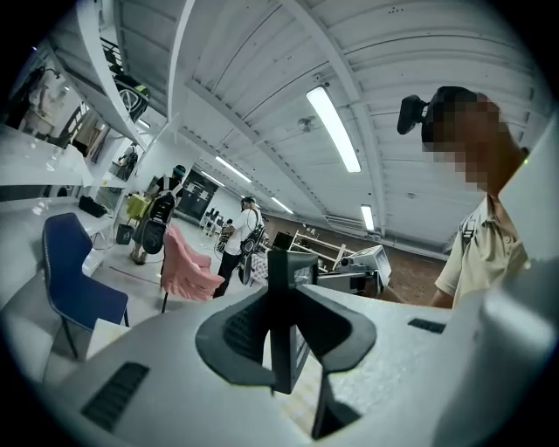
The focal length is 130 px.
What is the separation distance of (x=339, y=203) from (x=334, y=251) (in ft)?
5.580

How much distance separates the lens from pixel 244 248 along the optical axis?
1.675 meters

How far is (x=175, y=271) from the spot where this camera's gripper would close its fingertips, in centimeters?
138.4

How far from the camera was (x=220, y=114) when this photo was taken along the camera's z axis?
1.811m

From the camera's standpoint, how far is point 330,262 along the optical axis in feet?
13.641

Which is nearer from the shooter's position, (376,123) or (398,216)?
(376,123)

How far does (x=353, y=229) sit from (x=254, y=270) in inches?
128.00

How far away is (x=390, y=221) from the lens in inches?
115.82

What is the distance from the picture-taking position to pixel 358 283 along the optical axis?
201 millimetres

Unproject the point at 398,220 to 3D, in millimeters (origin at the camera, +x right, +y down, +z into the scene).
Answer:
(2986, -41, 2701)

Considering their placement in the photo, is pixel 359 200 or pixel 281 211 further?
pixel 281 211

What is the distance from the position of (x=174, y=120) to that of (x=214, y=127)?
1255 mm

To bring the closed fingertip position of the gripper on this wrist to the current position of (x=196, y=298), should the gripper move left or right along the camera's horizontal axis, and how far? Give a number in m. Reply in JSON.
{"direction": "left", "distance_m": 0.918}

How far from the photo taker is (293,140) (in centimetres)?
213.1

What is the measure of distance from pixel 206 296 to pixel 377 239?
453.4cm

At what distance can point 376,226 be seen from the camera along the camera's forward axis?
11.221 ft

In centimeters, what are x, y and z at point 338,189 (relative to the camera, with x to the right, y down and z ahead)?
(136.9, -77.0, 295.8)

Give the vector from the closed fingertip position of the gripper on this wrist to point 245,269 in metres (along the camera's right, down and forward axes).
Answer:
(-0.487, 0.594, 1.604)

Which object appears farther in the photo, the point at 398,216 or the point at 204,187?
the point at 204,187

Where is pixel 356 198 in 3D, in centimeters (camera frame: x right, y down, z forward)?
(182.1, -56.5, 289.8)

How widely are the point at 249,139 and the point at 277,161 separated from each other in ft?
2.517

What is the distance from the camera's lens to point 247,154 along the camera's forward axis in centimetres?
322.5

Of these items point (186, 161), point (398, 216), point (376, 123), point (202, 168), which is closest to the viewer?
point (376, 123)

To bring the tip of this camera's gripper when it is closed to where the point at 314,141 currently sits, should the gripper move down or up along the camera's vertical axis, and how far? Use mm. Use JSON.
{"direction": "up", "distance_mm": 1385}

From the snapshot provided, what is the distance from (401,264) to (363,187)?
114.16 inches

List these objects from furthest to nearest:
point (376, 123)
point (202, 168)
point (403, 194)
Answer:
point (202, 168) > point (403, 194) > point (376, 123)

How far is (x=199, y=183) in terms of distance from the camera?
181.50 inches
